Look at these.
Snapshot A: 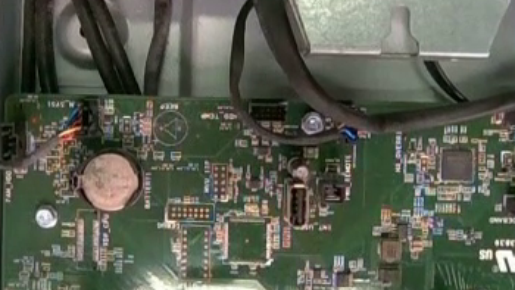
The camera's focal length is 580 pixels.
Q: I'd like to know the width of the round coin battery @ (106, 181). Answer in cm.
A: Maybe 2.2 cm.
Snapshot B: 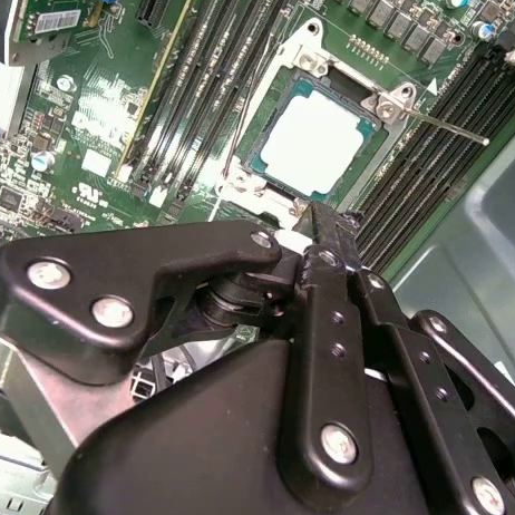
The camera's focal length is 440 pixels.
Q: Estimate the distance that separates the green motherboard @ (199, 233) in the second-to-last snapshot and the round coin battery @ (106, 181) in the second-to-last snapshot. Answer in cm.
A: Estimated: 3.8 cm.
